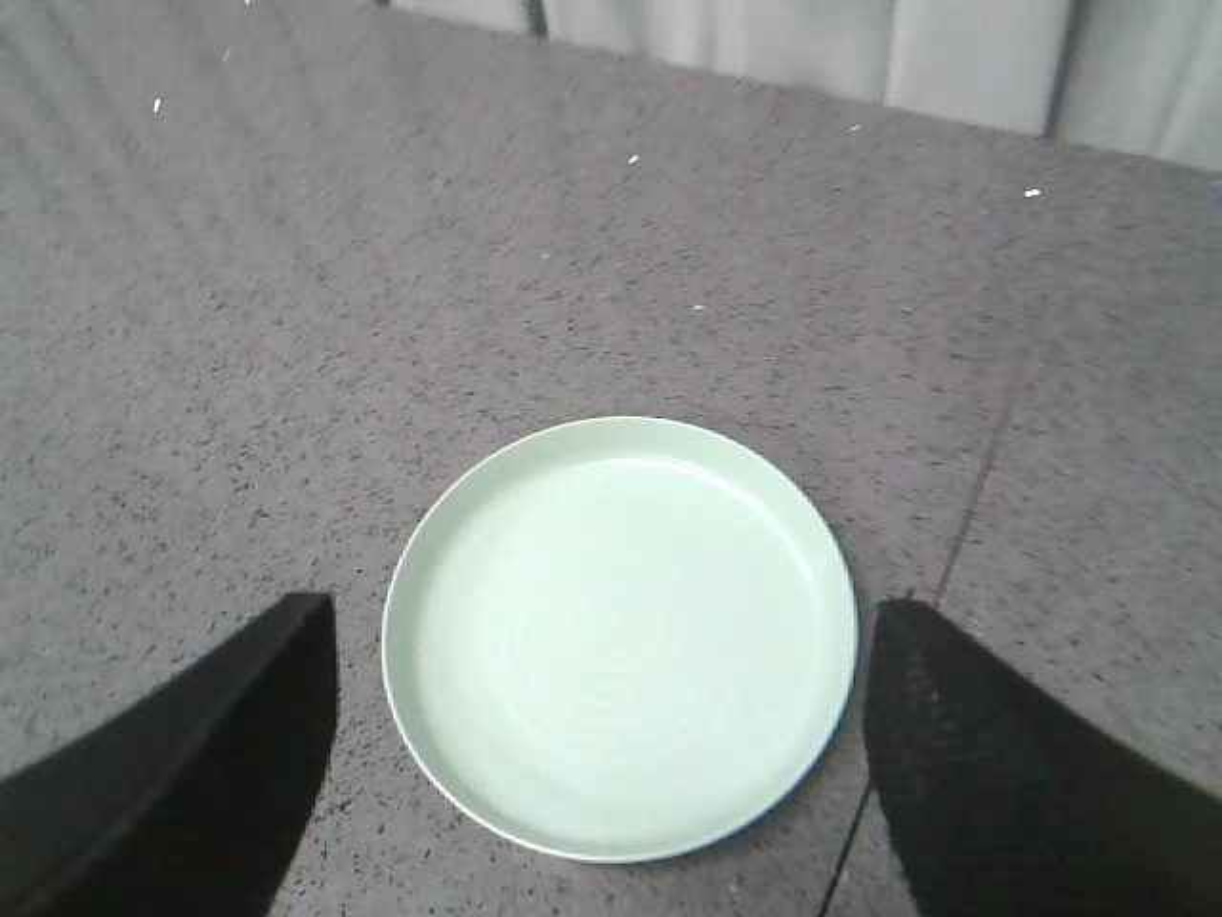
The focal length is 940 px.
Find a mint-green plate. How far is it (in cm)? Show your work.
Location: (621, 616)
Edge pixels: (455, 803), (782, 476)
Apparent size = sqrt((782 - 455)**2 + (803 - 476)**2) = 462 px
Actual size ~ 18.5 cm
Depth = focal length * actual size / apparent size = 940 * 18.5 / 462 = 37.6 cm
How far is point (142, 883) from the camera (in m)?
0.070
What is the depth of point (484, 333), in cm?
49.7
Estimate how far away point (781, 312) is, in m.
0.490
